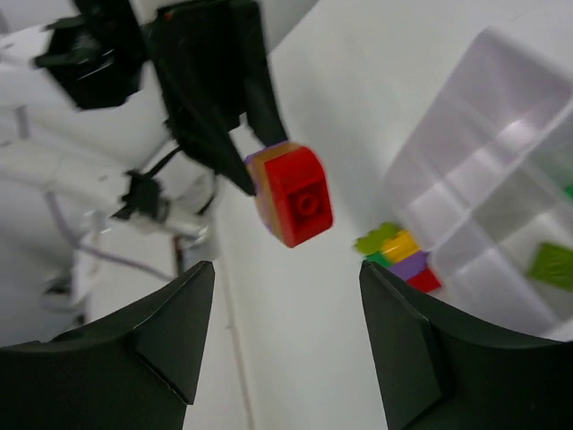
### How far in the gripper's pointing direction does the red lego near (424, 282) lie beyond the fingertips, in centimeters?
9.3 centimeters

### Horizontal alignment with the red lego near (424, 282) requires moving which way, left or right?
right

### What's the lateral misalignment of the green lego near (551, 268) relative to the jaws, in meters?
0.214 meters right

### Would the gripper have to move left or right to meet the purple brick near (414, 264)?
right

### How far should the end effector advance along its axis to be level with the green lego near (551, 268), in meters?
0.072 meters

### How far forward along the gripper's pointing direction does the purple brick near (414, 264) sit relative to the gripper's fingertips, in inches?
4.3 inches

